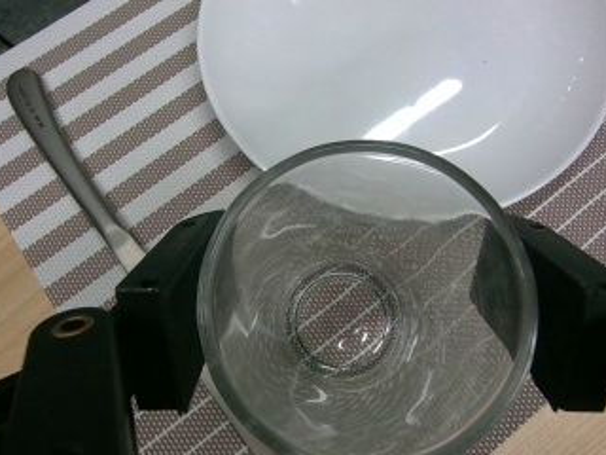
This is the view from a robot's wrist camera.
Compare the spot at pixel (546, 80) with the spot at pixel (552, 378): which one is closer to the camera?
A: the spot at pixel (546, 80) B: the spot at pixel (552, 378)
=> B
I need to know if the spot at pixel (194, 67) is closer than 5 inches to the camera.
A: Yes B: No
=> B
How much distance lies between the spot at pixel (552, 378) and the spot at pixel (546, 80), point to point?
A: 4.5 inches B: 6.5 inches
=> B
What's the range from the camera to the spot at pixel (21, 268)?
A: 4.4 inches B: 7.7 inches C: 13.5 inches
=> B
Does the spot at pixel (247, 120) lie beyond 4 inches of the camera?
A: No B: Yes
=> B
